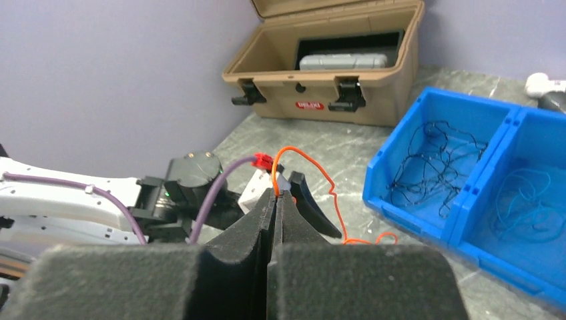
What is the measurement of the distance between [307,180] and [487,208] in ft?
1.12

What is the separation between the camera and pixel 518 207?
460 millimetres

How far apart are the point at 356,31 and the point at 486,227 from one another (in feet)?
1.69

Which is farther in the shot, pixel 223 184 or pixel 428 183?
pixel 428 183

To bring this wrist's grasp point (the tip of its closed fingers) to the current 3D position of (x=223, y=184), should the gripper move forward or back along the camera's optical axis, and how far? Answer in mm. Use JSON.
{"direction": "forward", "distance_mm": 213}

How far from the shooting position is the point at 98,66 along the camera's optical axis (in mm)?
625

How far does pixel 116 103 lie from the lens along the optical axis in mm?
676

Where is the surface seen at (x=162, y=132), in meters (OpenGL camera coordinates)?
(-0.337, 0.071, -0.775)

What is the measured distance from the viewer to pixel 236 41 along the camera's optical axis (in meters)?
0.82

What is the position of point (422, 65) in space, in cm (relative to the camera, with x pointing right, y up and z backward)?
(34.4, 23.9, -73.5)

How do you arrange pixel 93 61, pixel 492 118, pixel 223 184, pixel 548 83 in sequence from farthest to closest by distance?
pixel 93 61 → pixel 548 83 → pixel 492 118 → pixel 223 184

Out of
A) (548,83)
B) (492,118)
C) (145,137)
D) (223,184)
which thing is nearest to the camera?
(223,184)

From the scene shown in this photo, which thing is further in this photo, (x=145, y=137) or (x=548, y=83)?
(x=145, y=137)

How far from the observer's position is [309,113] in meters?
0.74

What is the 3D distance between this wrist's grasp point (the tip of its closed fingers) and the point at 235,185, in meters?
0.61

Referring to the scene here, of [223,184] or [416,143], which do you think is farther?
[416,143]

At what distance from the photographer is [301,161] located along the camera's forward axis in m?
0.70

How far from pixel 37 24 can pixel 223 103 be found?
0.44m

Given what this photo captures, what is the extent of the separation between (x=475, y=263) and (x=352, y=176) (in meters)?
0.27

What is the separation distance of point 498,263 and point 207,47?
0.77 meters

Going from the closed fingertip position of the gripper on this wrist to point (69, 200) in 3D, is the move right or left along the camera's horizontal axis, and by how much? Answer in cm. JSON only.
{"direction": "left", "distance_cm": 26.9}

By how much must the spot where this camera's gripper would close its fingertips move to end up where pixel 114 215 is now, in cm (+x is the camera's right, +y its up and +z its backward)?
(-21.7, -5.5, -21.9)

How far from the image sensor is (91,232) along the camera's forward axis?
1.482 feet

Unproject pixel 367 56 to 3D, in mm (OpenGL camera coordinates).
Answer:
(168, 216, -610)

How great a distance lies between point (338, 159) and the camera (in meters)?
0.66

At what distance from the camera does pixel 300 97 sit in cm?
68.9

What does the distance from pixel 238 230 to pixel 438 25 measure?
28.94 inches
